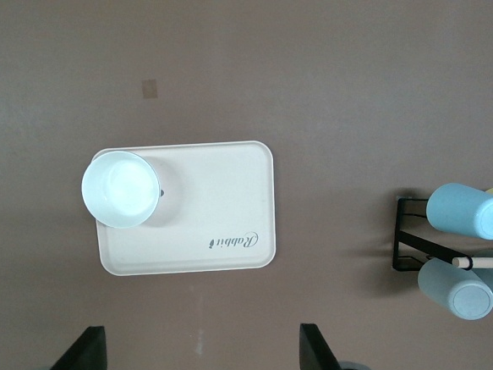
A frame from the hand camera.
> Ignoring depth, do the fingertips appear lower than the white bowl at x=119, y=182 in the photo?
Yes.
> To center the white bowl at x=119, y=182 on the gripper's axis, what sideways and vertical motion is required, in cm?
To center the white bowl at x=119, y=182 on the tool axis, the gripper moves 16.5 centimeters left and 6.9 centimeters up.
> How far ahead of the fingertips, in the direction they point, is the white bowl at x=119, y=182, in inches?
Still 15.2 inches.
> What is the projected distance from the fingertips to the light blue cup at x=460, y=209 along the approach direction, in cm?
About 28.6 centimeters.
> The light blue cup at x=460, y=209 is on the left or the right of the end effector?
right
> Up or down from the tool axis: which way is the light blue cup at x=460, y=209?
In the gripper's frame, pointing straight at the light blue cup at x=460, y=209 requires the gripper to move up.
